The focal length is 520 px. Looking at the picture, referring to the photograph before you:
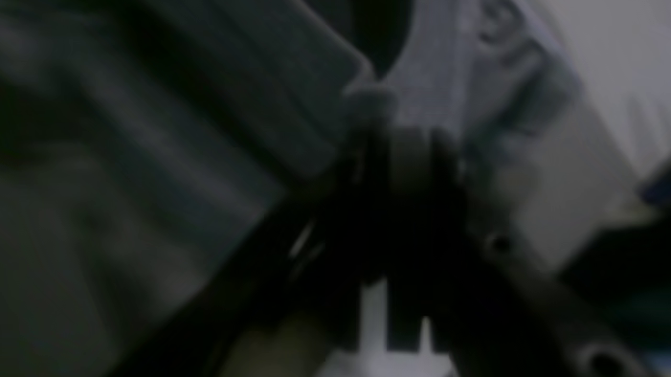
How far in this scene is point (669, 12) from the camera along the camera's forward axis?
1.253 feet

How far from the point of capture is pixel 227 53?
0.196 meters

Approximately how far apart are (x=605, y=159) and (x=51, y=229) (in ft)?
0.979

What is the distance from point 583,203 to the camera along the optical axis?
0.300 m

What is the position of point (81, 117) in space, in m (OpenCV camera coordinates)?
(-0.088, -0.025, 0.194)

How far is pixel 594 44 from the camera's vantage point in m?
0.329

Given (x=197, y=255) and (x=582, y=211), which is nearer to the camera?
(x=197, y=255)

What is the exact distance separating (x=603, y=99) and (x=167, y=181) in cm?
27.3

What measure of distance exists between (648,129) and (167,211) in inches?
12.41

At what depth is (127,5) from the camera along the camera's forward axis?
0.654ft

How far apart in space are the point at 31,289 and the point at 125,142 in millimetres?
60

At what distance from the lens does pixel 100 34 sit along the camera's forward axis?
0.198 meters

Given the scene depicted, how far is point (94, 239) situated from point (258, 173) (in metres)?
0.060

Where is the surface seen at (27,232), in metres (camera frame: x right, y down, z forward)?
(-0.106, 0.015, 0.194)

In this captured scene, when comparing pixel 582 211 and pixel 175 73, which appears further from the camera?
pixel 582 211

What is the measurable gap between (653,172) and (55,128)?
1.126ft

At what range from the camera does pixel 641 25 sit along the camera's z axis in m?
0.360

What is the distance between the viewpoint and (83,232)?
190mm

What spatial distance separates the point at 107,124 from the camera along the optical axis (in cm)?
19.5

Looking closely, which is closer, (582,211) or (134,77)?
(134,77)

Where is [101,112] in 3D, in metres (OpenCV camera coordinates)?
(-0.082, -0.027, 0.195)
